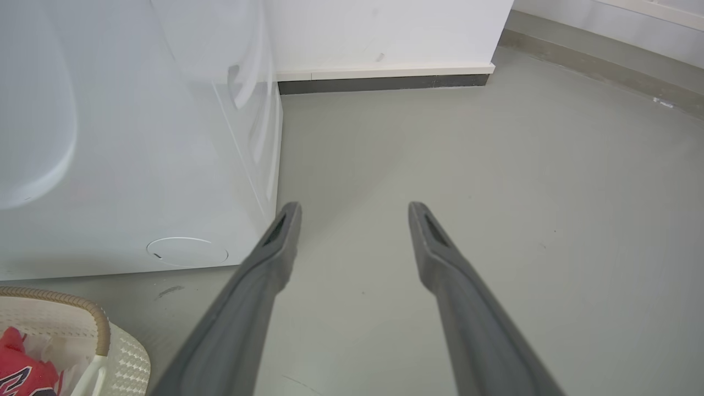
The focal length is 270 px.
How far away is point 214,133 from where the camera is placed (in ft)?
0.874

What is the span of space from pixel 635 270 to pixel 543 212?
19.1 centimetres

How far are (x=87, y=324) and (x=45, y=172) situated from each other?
0.217 m

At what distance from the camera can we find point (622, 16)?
1021 mm

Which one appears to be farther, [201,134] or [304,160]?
[304,160]

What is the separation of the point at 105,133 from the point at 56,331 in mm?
374

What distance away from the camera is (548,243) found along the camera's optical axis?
0.538 m

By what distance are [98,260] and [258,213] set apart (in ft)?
0.855

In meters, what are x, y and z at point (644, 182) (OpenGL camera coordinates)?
(0.732, 0.027, -0.645)

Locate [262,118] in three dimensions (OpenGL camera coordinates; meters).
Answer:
(-0.166, 0.142, -0.509)

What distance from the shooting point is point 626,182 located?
0.647 m

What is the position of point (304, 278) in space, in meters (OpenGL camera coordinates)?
(-0.084, -0.153, -0.492)

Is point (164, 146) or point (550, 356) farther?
point (550, 356)

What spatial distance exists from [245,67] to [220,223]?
0.235 m

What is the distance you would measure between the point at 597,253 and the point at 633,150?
0.430 meters

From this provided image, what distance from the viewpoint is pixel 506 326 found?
63 millimetres

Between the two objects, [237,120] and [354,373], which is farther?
[354,373]

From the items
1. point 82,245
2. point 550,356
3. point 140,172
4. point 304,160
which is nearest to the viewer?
point 140,172

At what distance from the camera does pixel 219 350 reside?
58mm

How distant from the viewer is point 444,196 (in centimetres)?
61.5

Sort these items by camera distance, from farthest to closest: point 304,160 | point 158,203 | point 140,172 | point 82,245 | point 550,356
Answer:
point 304,160, point 550,356, point 82,245, point 158,203, point 140,172

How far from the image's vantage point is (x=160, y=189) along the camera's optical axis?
11.83 inches

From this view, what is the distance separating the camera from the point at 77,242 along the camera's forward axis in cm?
36.3
